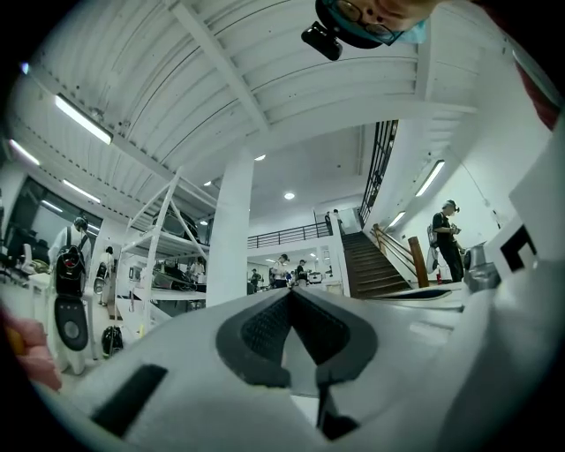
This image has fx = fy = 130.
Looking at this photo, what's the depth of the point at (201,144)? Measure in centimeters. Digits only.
165.9

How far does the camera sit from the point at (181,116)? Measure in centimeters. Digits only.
118.9

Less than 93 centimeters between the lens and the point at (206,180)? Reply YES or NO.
NO

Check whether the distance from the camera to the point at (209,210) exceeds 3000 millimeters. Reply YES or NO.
NO

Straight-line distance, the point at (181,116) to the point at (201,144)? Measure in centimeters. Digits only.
52.0

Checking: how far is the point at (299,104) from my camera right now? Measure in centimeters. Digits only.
129.6

